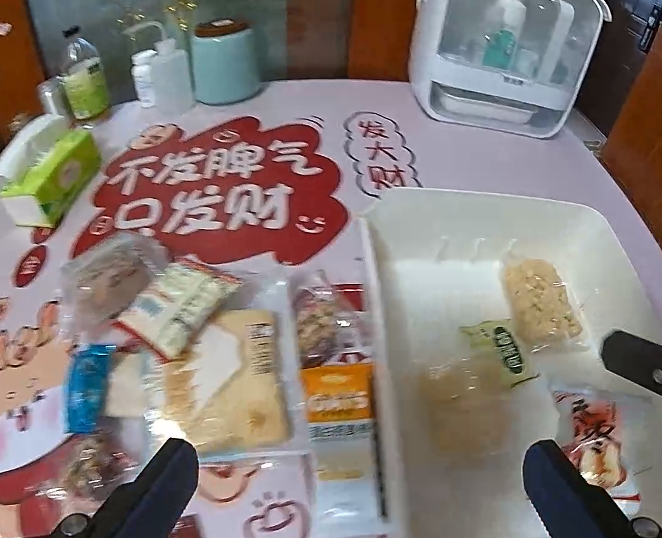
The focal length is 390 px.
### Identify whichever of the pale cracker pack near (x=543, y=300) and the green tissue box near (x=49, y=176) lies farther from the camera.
The green tissue box

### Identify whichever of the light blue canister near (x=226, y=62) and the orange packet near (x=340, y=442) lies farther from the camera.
The light blue canister

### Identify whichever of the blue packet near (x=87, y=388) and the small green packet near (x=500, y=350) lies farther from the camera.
The small green packet

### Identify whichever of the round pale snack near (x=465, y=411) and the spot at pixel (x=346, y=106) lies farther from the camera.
The spot at pixel (x=346, y=106)

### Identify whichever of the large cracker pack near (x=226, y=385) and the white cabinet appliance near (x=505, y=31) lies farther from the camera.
The white cabinet appliance

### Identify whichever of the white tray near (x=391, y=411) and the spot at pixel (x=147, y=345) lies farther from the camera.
The spot at pixel (x=147, y=345)

